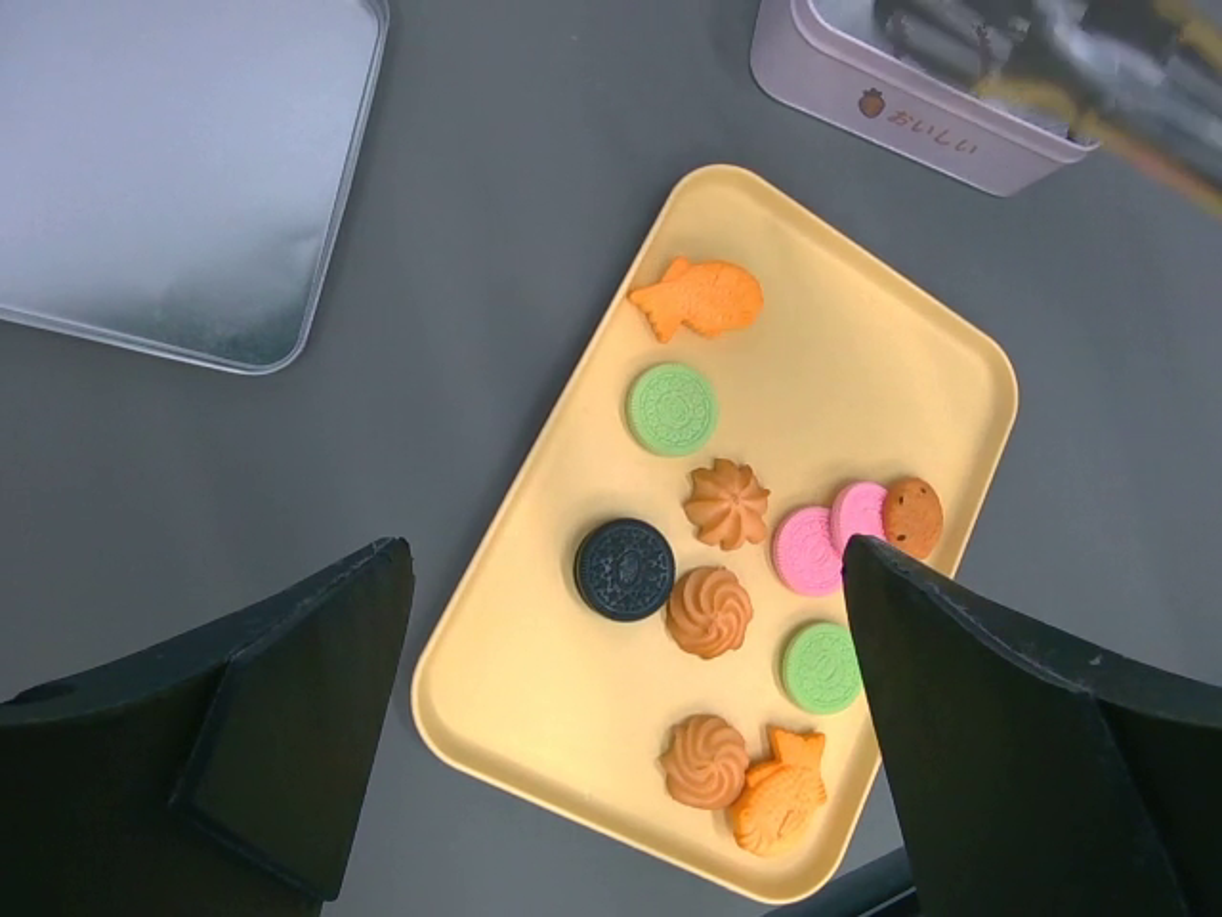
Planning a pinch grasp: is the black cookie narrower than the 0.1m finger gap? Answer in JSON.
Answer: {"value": true}
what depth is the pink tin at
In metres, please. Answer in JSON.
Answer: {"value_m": 0.367}
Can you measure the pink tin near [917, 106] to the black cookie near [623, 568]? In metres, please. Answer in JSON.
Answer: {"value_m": 0.270}
